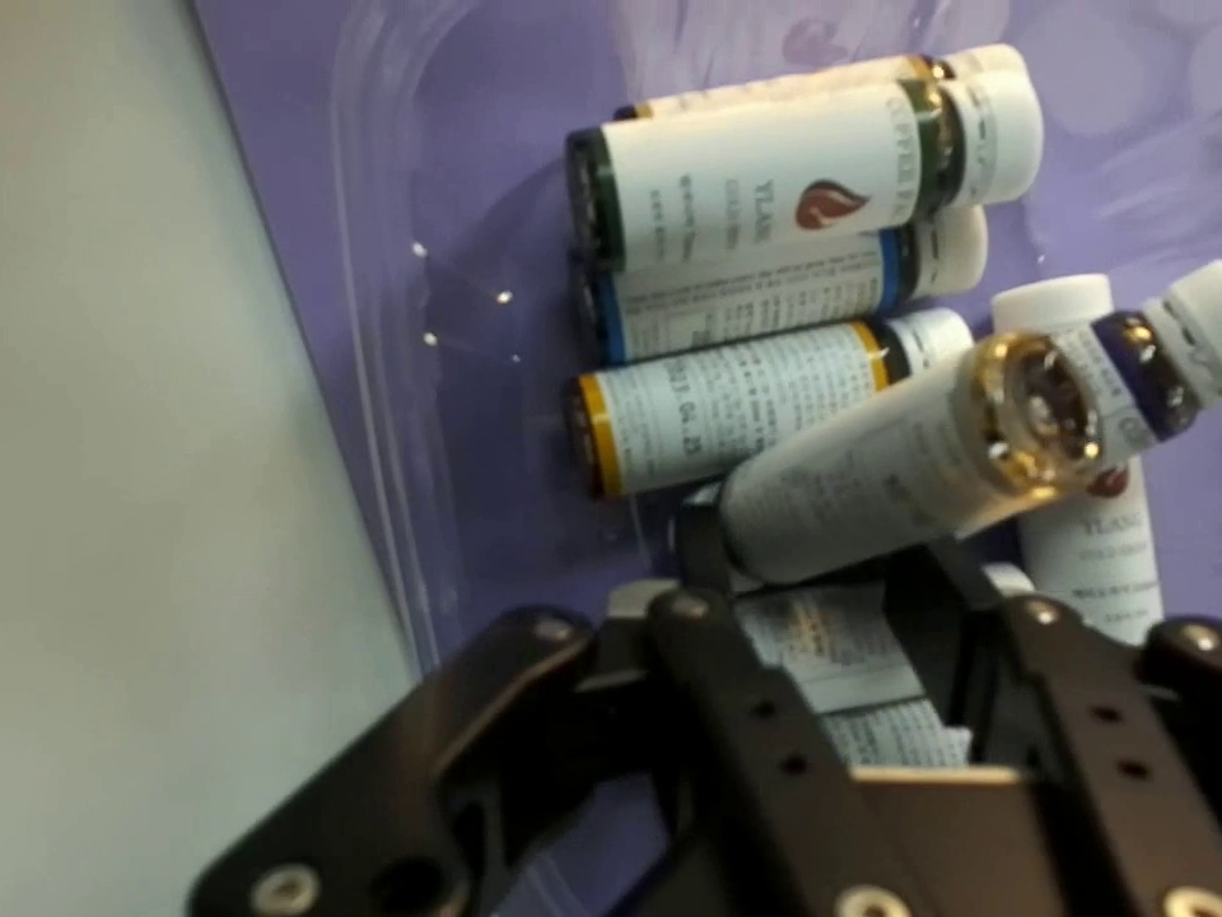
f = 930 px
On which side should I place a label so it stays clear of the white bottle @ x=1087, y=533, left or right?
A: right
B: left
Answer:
B
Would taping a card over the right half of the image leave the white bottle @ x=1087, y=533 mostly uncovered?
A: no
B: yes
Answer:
A
